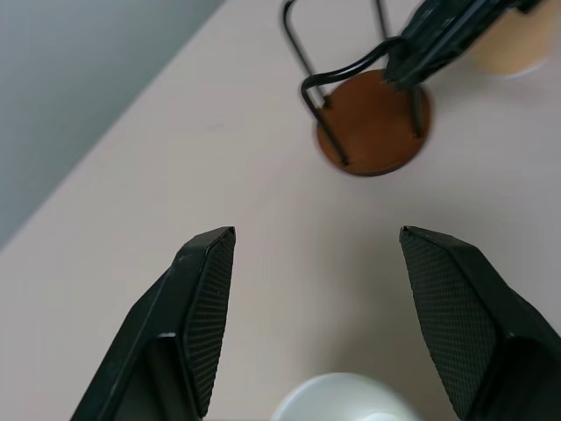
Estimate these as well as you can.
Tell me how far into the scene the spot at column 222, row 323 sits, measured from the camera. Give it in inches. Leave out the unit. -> 3.3
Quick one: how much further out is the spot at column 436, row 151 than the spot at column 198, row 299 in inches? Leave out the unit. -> 8.6
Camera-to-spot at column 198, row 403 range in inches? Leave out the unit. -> 2.7
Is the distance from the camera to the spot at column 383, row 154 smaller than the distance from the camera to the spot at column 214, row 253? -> nope
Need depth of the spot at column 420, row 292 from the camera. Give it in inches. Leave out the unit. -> 3.7
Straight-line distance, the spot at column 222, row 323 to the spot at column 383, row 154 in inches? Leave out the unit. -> 10.1
